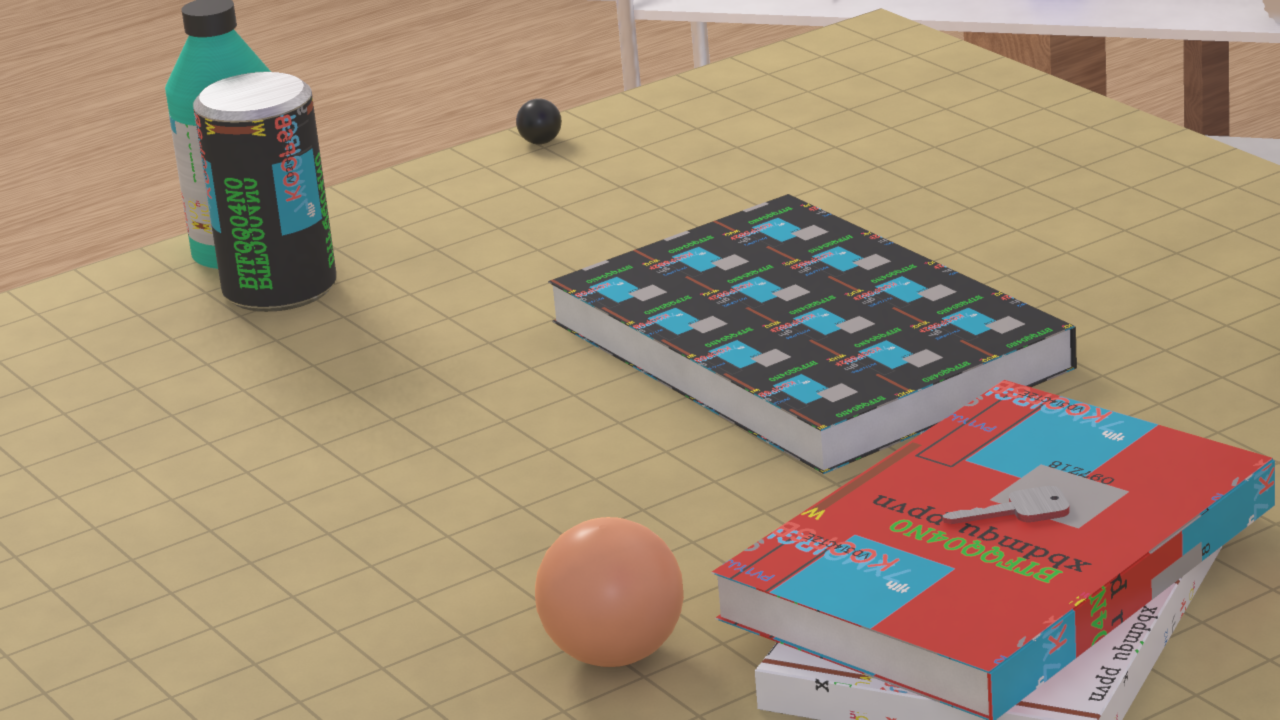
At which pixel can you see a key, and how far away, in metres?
(1020, 506), 1.471 metres

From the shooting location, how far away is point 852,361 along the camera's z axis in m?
1.671

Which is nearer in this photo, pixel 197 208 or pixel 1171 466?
pixel 1171 466

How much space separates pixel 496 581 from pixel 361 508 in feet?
0.357

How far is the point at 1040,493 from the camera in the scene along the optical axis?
148.0 cm

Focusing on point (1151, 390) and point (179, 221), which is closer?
point (1151, 390)

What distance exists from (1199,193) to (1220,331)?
18.2 cm

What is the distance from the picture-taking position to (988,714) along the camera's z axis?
136.8 centimetres

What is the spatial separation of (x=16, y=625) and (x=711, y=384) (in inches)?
14.79

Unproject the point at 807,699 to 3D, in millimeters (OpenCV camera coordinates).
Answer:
(72, 147, 1414)

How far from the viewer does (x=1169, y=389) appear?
166.9 cm

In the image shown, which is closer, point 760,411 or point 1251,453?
point 1251,453

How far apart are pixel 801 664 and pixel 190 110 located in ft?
2.018

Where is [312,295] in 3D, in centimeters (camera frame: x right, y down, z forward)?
(-18.5, -3.6, 184.5)

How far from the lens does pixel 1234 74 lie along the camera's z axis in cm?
456.4

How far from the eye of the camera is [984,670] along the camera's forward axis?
1357 mm

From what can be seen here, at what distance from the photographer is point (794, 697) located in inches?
55.77

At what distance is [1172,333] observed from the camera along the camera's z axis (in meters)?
1.726
